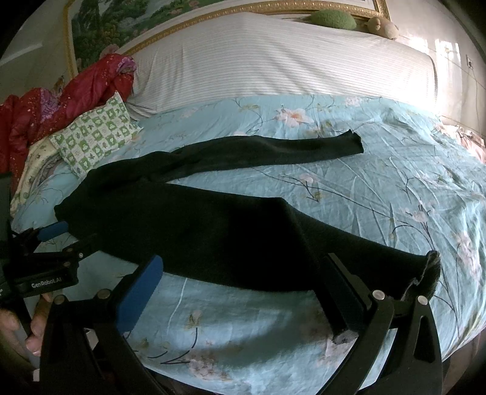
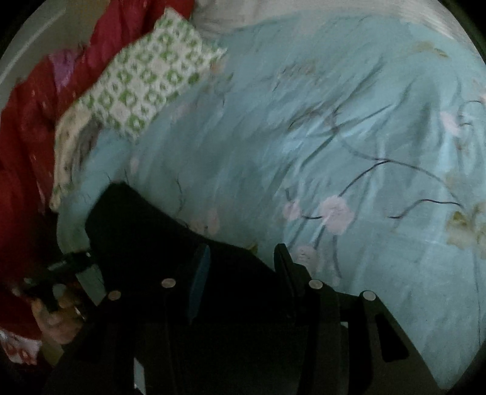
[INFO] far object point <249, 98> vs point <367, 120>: Point <249, 98>
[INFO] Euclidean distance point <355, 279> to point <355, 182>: 7.4 cm
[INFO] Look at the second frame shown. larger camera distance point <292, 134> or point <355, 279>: Point <292, 134>
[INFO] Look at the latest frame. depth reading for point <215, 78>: 32.1 cm
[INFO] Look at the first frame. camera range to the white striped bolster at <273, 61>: 49.6 cm
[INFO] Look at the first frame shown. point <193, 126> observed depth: 54.2 cm
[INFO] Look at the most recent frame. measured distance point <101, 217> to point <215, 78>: 32.9 cm
